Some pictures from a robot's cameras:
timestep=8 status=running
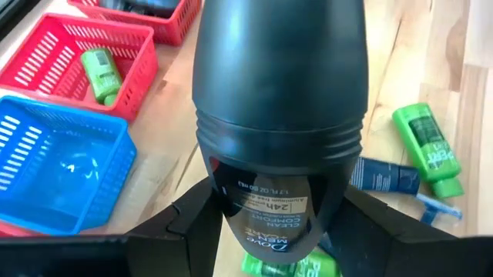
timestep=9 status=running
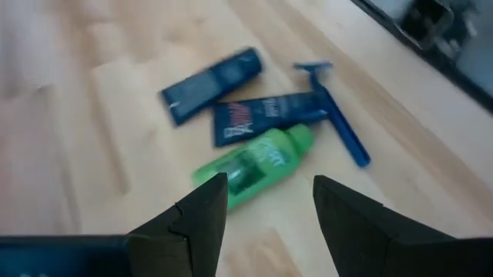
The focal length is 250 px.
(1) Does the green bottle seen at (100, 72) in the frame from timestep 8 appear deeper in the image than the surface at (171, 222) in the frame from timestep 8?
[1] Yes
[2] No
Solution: 1
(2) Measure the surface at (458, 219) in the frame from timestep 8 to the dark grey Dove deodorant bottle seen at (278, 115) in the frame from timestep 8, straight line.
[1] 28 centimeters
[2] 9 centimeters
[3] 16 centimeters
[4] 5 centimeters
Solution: 1
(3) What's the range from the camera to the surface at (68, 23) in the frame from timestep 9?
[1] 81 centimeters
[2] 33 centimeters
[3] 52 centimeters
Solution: 2
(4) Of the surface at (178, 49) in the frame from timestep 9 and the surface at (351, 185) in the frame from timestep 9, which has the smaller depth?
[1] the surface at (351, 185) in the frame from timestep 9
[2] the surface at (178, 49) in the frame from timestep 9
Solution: 1
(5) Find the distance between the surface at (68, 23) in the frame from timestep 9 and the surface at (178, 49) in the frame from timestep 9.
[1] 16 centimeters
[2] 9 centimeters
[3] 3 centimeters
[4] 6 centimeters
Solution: 1
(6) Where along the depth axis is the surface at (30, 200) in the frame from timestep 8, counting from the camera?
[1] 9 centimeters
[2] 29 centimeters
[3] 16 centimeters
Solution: 2
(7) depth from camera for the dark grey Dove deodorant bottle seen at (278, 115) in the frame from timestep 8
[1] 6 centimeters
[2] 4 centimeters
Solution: 1
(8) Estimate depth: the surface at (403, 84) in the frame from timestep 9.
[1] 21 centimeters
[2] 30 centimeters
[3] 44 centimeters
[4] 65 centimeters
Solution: 2
